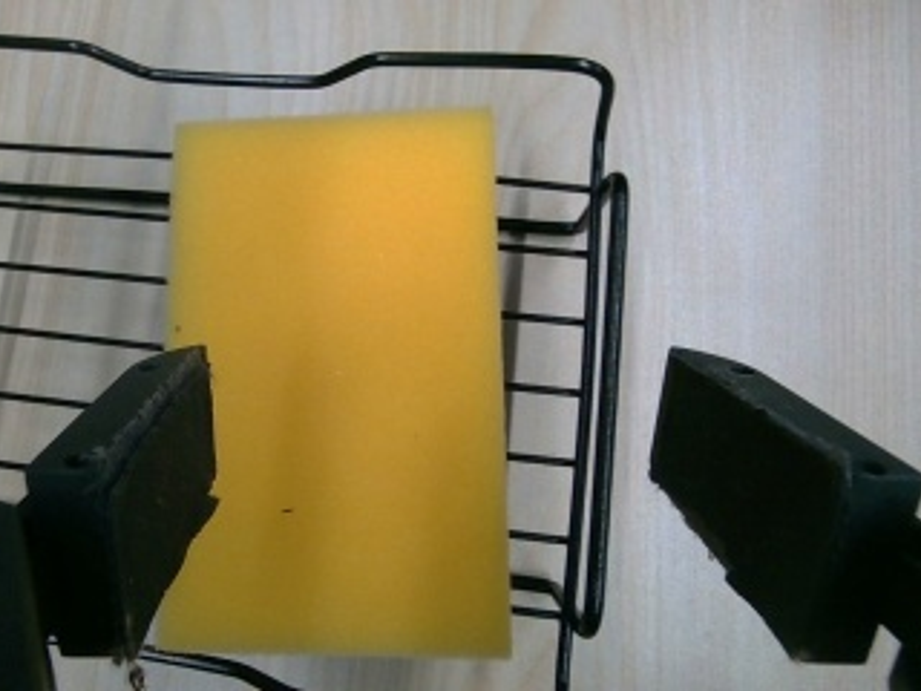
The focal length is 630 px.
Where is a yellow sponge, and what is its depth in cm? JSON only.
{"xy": [338, 375], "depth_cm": 12.8}
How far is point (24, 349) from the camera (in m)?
0.201
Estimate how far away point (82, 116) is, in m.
0.211
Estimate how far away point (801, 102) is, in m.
0.194
